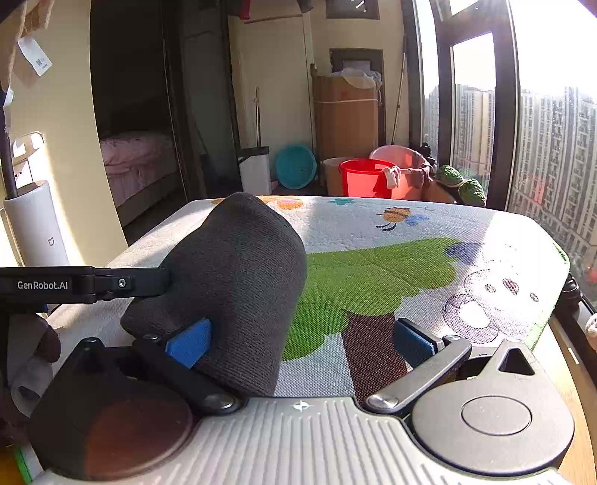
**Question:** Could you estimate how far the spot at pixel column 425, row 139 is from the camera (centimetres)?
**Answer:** Approximately 194.7 centimetres.

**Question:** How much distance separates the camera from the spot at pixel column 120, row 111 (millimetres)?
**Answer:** The depth is 1318 millimetres.

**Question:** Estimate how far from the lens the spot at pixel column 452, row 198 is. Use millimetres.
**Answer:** That's 1305 millimetres.

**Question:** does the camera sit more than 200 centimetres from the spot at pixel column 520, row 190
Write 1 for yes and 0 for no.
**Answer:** 0

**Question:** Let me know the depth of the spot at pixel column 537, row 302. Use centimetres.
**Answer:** 19.4 centimetres or so.

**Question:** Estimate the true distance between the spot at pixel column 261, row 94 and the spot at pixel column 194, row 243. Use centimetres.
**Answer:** approx 222.3 centimetres

